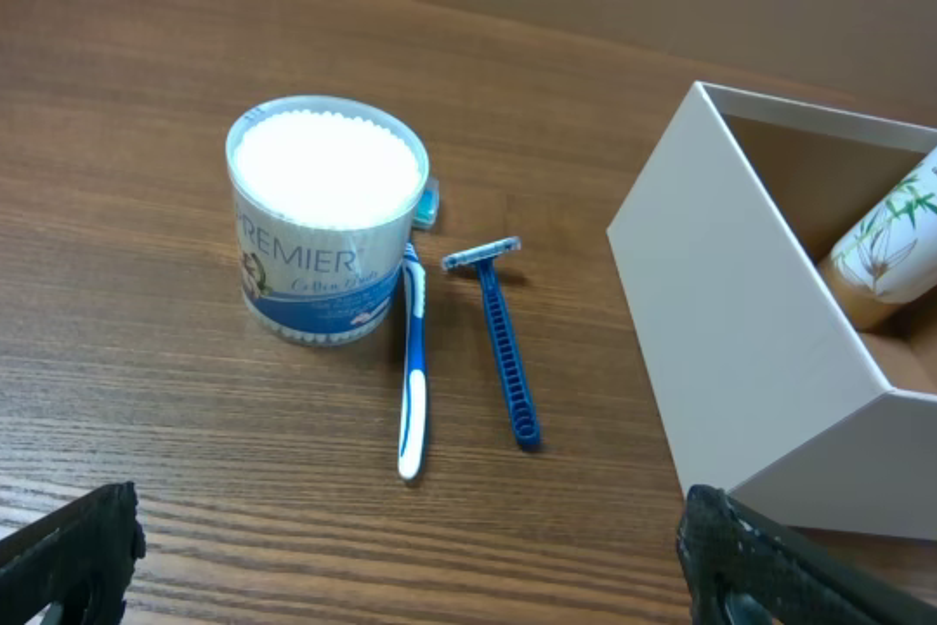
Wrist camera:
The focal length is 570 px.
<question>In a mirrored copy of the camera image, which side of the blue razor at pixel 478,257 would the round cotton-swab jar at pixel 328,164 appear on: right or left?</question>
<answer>right</answer>
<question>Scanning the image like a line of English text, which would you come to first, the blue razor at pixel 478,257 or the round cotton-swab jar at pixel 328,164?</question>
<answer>the round cotton-swab jar</answer>
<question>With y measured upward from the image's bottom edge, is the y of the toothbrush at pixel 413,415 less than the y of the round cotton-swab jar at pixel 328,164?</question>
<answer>yes</answer>
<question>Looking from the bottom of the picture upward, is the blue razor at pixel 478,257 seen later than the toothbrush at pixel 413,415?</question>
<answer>yes</answer>
